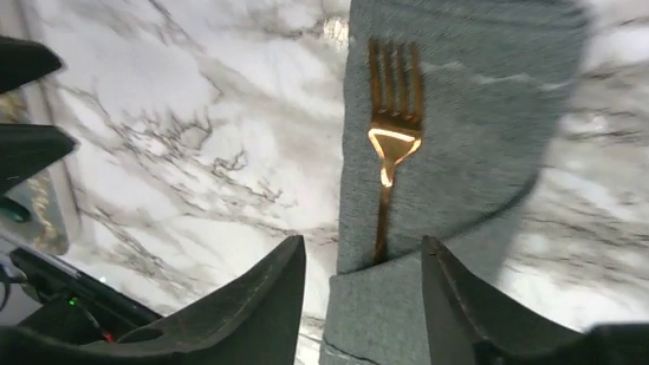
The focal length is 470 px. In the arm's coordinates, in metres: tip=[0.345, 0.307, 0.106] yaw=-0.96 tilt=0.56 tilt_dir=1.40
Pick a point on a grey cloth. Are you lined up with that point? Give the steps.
Grey cloth: pixel (500, 39)
Spot straight below the gripper: (427, 167)
Gap right in the image ≈ 0.027 m
Gap up in the image ≈ 0.058 m
Image right, in the arm's axes = (cos(yaw), sin(yaw)) = (cos(-0.96), sin(-0.96)) = (0.574, -0.819)
Image up, in the arm's axes = (-sin(yaw), cos(yaw)) = (0.819, 0.574)
Move = gap right × image right + gap up × image up = 0.027 × (0.574, -0.819) + 0.058 × (0.819, 0.574) = (0.063, 0.011) m
Goal = tip + move = (0.345, 0.307) + (0.063, 0.011) = (0.408, 0.318) m
Distance to move = √(0.063² + 0.011²) = 0.064 m
Lined up (within 0.02 m)? 0.064 ≥ 0.02, so no
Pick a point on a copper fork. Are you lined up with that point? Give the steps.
Copper fork: pixel (395, 130)
Spot straight below the gripper: (427, 167)
Gap right in the image ≈ -0.015 m
Gap up in the image ≈ 0.015 m
Image right, in the arm's axes = (cos(yaw), sin(yaw)) = (cos(-0.96), sin(-0.96)) = (0.574, -0.819)
Image up, in the arm's axes = (-sin(yaw), cos(yaw)) = (0.819, 0.574)
Move = gap right × image right + gap up × image up = -0.015 × (0.574, -0.819) + 0.015 × (0.819, 0.574) = (0.004, 0.021) m
Goal = tip + move = (0.345, 0.307) + (0.004, 0.021) = (0.349, 0.328) m
Distance to move = √(0.004² + 0.021²) = 0.021 m
Lined up (within 0.02 m)? 0.021 ≥ 0.02, so no
